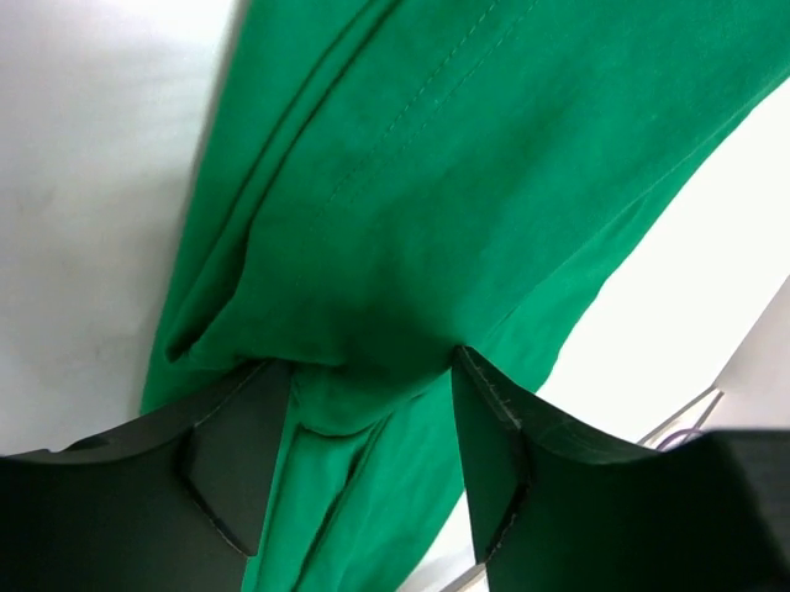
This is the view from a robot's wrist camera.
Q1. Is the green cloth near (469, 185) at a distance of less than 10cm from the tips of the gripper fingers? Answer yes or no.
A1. Yes.

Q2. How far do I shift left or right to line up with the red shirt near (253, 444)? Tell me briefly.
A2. I don't see any red shirt in this image.

